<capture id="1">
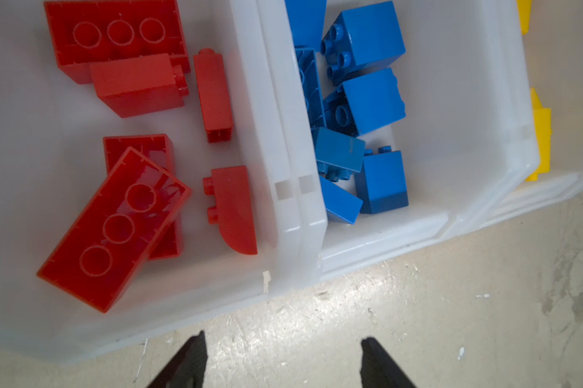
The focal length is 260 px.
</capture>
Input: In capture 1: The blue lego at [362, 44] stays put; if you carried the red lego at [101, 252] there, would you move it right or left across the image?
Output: right
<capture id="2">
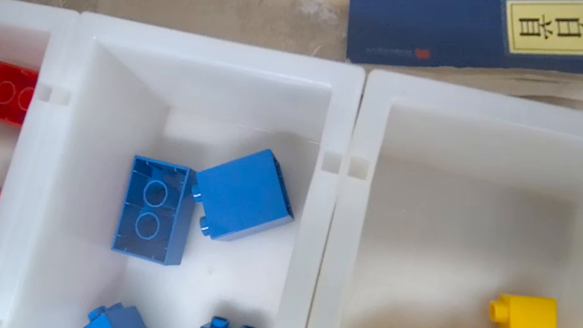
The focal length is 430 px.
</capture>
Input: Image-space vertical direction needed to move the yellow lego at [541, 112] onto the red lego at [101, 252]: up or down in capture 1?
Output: down
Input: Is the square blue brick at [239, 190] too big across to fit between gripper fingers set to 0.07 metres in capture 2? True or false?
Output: false
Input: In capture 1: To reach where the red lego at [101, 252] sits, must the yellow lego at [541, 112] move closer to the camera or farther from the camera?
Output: closer
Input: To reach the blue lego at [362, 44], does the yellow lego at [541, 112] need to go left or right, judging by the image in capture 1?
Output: left
